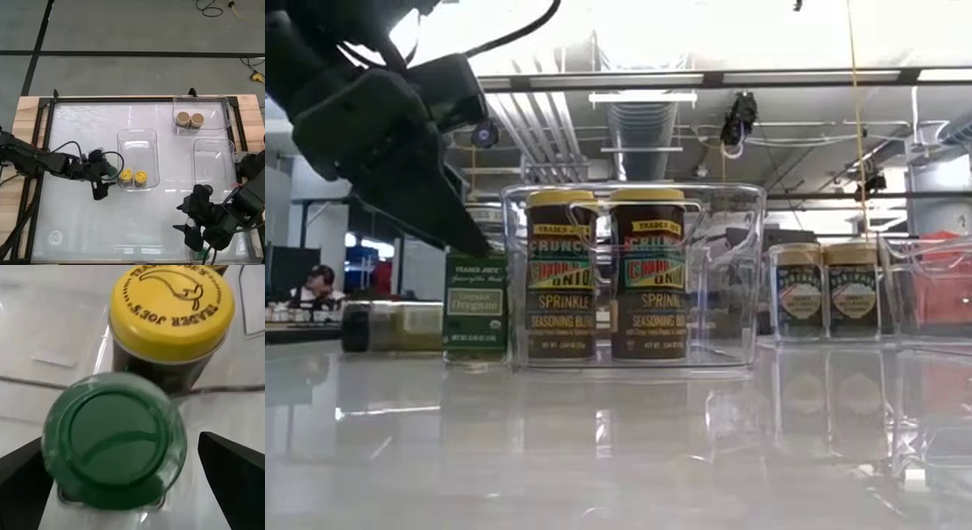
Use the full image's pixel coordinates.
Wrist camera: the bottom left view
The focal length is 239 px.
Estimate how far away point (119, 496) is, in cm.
6.8
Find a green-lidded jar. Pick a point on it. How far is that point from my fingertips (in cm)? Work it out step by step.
Where the fingertips would meet: pixel (130, 441), depth ≈ 11.0 cm
Green-lidded jar: pixel (113, 440), depth ≈ 7.2 cm
Ahead = object depth - fingertip depth = 7.2 - 11.0 = -3.8 cm
Right of the fingertips ≈ -0.8 cm
Down from the fingertips ≈ -0.7 cm
Total distance = √(ahead² + right² + down²) = √((-3.8)² + (-0.8)² + (-0.7)²) = 3.9 cm
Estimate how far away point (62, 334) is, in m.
0.229
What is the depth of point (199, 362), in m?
0.095
